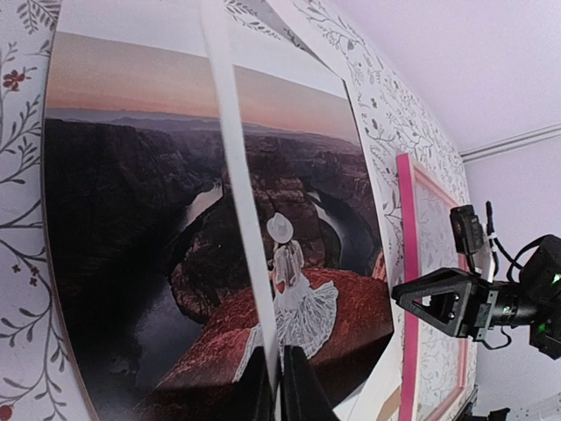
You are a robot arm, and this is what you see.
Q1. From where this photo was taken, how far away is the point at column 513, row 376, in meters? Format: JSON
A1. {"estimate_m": 0.578}

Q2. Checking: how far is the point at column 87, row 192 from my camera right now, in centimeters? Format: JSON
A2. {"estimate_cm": 13.0}

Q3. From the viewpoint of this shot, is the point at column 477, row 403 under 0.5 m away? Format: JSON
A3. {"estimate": false}

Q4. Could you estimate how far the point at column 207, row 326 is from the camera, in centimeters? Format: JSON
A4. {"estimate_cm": 16.2}

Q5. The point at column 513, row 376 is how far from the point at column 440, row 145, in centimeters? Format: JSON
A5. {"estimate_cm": 70.4}

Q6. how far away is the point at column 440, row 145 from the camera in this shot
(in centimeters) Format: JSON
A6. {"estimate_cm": 62.6}

